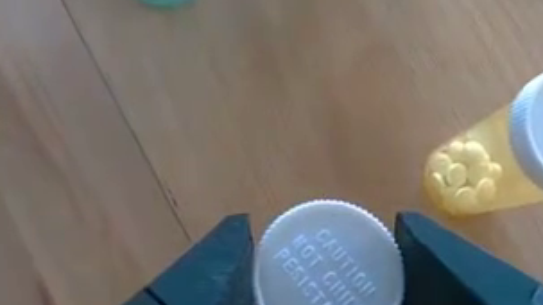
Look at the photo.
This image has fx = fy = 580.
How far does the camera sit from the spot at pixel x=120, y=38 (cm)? 16.8 cm
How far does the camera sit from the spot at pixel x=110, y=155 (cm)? 30.7 cm
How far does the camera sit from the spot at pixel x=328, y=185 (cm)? 16.6 cm
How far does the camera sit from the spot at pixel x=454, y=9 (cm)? 18.4 cm
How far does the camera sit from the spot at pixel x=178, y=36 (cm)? 17.0 cm
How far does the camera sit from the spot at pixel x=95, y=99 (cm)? 31.2 cm
